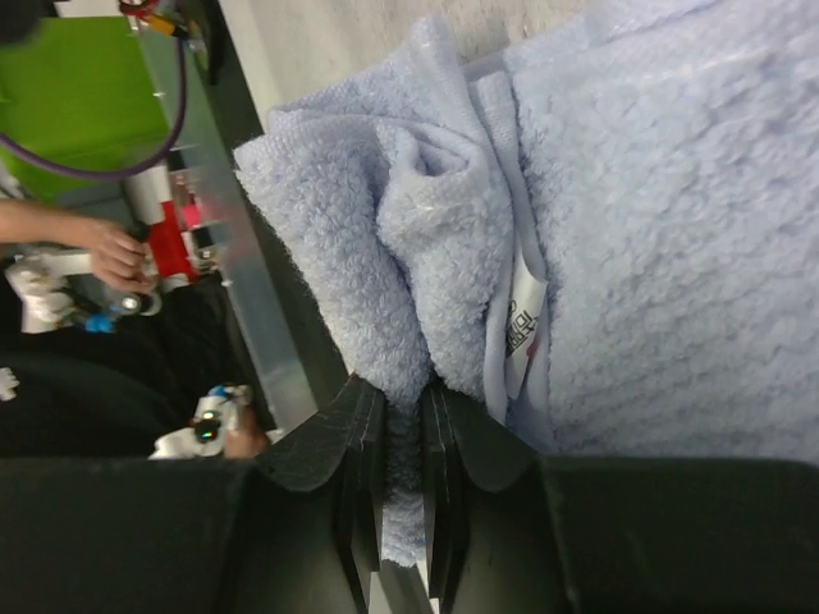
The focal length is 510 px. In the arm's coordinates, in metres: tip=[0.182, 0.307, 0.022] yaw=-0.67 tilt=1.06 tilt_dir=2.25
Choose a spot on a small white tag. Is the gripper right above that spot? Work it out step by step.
Small white tag: at (522, 326)
Going straight down, the gripper lands at: (447, 348)
Gap right in the picture ~ 0.038 m
Gap up in the picture ~ 0.041 m
Picture right, in the arm's axes = (cos(yaw), sin(yaw)) = (cos(-0.67), sin(-0.67)) = (0.784, -0.621)
Picture up, in the arm's axes = (-sin(yaw), cos(yaw)) = (0.621, 0.784)
Move = gap right * picture right + gap up * picture up = 0.038 * (0.784, -0.621) + 0.041 * (0.621, 0.784) = (0.055, 0.009) m
Target = tip + move = (0.182, 0.307) + (0.055, 0.009) = (0.237, 0.316) m
Length of the move = sqrt(0.055**2 + 0.009**2) = 0.056 m
Lined up (within 0.02 m)? 0.056 >= 0.02, so no
